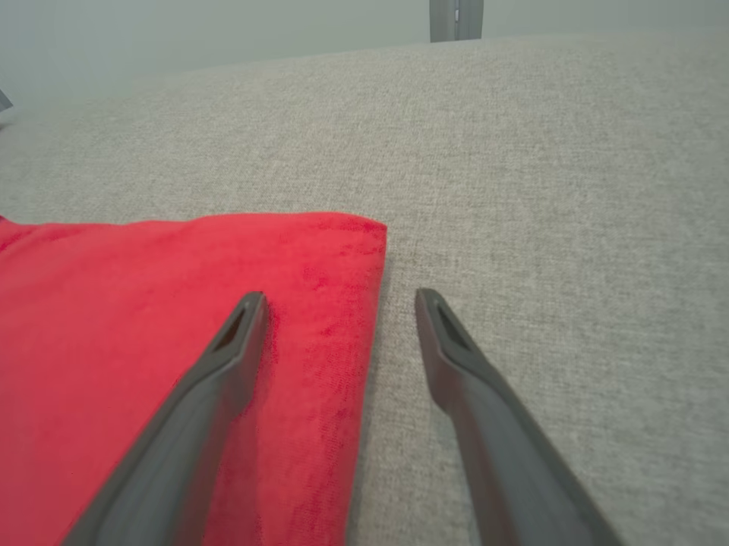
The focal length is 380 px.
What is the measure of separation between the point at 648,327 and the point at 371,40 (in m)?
0.60

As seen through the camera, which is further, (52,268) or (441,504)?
(52,268)

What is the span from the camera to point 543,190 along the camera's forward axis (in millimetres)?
157

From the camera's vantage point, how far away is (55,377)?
0.11 m

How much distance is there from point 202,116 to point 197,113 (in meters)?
0.01

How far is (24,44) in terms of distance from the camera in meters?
0.67

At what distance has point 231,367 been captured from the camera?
80 mm

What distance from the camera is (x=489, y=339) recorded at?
0.399 feet

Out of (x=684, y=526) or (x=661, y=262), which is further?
(x=661, y=262)

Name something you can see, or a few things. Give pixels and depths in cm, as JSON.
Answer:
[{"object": "red cloth", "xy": [106, 303], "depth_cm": 13.1}]

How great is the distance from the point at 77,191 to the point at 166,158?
0.06m

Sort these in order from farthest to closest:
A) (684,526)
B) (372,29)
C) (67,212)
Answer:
(372,29) → (67,212) → (684,526)

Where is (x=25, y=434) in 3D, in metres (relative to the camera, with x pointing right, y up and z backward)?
(-0.103, -0.050, -0.102)

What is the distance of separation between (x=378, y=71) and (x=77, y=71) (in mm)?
794

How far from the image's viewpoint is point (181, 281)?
134mm

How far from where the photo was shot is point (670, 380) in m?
0.11

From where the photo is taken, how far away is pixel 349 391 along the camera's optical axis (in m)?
0.11

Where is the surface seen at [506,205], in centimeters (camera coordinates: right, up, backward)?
(5.6, 2.7, -15.4)
